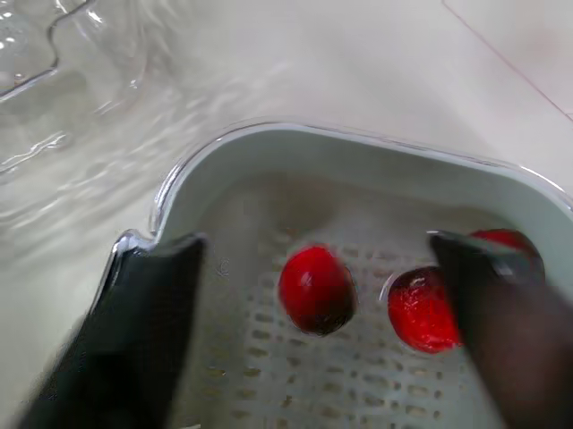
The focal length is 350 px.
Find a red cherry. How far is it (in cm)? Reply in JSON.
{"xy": [317, 292], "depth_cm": 11.8}
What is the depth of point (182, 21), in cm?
21.8
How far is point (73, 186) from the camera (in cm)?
18.5
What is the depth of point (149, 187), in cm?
18.6
